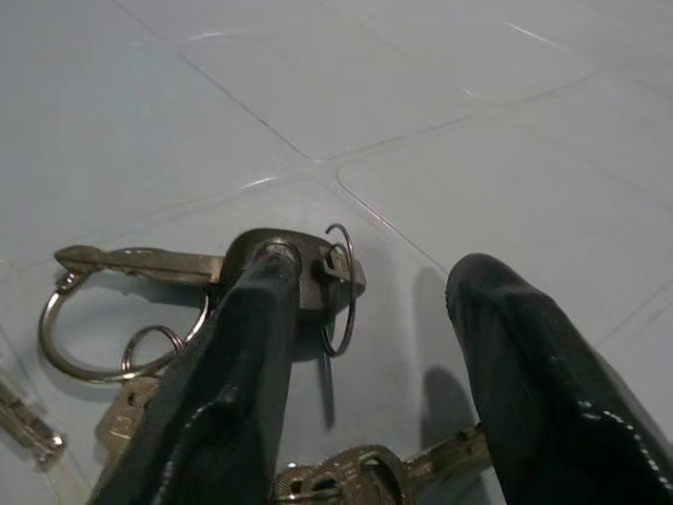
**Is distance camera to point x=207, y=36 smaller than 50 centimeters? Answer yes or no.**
yes

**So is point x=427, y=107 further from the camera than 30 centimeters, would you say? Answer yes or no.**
no

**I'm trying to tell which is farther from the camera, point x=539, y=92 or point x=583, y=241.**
point x=539, y=92

